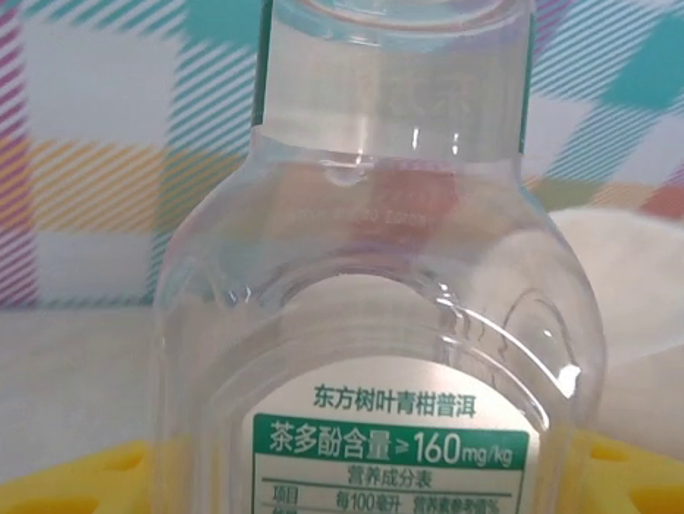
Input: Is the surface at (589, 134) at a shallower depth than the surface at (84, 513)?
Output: Nope.
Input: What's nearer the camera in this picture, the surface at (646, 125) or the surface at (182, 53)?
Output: The surface at (182, 53).
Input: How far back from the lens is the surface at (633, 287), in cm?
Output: Around 32.0 cm.
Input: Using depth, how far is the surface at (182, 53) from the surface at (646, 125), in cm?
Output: Around 42.8 cm.
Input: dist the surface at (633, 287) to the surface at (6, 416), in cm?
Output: Around 42.8 cm.
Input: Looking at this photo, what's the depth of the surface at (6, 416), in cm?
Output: Around 41.7 cm.
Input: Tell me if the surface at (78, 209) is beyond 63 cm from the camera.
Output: Nope.
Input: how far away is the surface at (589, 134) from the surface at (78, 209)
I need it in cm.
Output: Around 44.1 cm.
